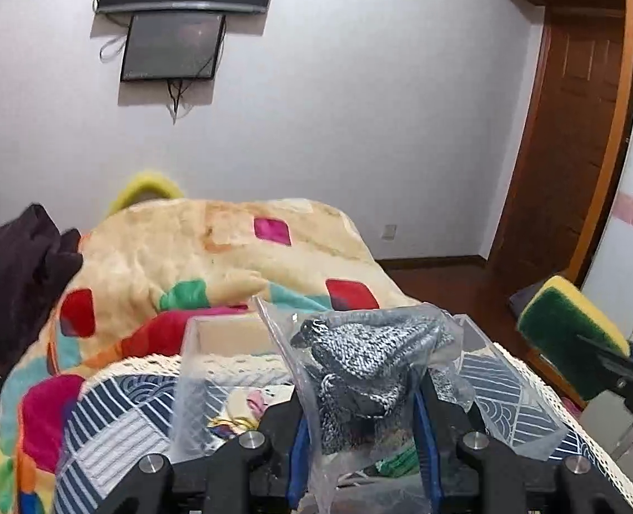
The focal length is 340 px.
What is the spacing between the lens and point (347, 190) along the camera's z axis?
169.2 cm

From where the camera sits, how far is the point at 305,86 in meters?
1.38

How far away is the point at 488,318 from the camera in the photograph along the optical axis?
1651mm

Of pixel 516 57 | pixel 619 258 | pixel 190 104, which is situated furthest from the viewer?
pixel 516 57

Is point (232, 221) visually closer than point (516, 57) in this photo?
Yes

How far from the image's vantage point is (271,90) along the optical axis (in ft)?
4.40

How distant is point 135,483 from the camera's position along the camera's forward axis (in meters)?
0.06

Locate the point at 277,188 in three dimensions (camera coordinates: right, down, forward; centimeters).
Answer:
(-18.5, -31.7, 155.6)

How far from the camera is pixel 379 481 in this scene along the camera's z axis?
14.1 cm

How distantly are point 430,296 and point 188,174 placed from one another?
1372mm

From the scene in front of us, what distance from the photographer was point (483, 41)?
1541 mm

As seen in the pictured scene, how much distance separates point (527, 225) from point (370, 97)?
126.3 cm

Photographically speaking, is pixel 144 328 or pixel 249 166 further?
pixel 249 166

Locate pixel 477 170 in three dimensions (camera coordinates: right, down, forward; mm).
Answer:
(995, -568, 1939)

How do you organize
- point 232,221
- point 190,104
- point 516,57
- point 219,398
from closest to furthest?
point 219,398 → point 232,221 → point 190,104 → point 516,57

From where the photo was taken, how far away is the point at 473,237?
2.19 m

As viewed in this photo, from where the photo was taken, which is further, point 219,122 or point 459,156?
point 459,156

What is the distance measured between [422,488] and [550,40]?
249.7 cm

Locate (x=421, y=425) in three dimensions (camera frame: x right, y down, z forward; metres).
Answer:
(0.027, 0.044, 0.078)

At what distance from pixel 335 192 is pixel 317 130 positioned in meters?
0.33

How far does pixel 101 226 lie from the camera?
68.1cm

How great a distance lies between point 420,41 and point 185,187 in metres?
1.33

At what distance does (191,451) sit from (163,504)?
13.5 centimetres
